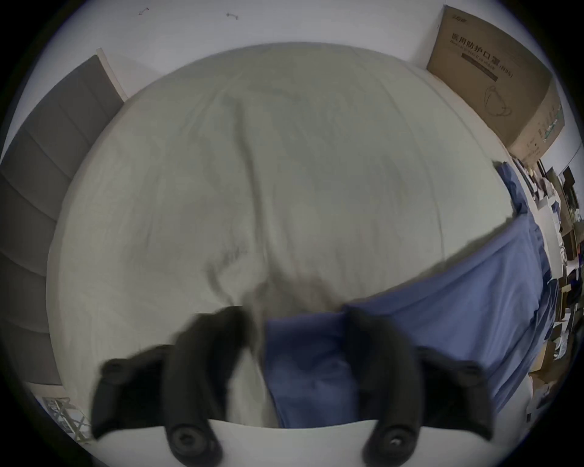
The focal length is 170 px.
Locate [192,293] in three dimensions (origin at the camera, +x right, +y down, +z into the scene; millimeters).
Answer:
(-74, 44, 109)

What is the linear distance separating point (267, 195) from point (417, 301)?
0.146m

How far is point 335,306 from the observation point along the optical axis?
0.107 meters

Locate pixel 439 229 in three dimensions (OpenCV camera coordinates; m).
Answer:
(0.136, -0.005, 0.122)

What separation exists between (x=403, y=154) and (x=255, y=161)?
0.514 ft

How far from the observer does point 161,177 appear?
147 millimetres

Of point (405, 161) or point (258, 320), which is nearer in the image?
point (258, 320)

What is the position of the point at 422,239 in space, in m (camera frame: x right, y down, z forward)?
(0.110, 0.005, 0.120)

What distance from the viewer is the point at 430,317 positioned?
98 millimetres

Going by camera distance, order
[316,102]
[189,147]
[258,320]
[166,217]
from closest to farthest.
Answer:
[258,320] < [166,217] < [189,147] < [316,102]

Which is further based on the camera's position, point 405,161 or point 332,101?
point 332,101

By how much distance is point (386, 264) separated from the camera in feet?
0.375

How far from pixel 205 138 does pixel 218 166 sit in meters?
0.058

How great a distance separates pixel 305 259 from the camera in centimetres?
11.7

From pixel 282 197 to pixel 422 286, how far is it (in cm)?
13.3

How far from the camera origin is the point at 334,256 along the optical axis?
0.117m

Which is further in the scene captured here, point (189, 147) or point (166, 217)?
point (189, 147)

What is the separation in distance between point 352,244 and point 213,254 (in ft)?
0.335

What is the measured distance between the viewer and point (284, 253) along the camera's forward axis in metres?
0.119

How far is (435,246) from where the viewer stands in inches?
4.62

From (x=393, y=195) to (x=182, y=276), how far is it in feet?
0.614

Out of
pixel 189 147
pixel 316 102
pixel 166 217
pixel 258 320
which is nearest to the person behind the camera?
pixel 258 320

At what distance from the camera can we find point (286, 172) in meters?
0.141
